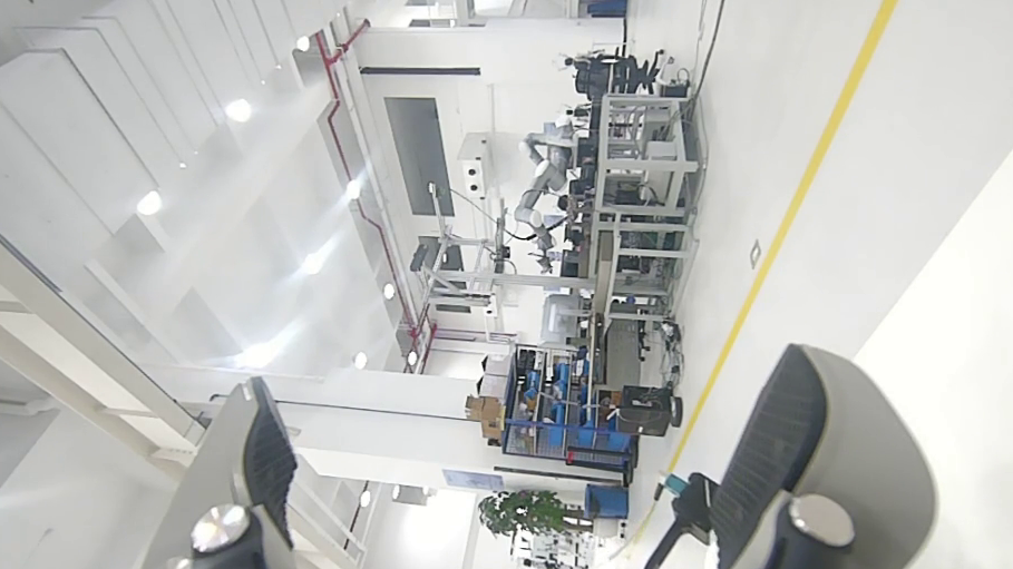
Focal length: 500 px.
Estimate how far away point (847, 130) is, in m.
1.89
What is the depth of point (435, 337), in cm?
860.6
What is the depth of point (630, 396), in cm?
430.8
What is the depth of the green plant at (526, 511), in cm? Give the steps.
Actual span ≈ 122.2 cm
Endpoints: (478, 515), (576, 508)
Span in the image = √((576 - 478)² + (515 - 508)²) = 98 px
Distance from the camera = focal length · actual span / span in the image = 500 · 122.2 / 98 = 623.5 cm
